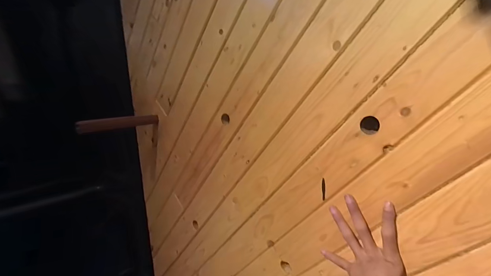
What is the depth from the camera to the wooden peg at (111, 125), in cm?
73.3
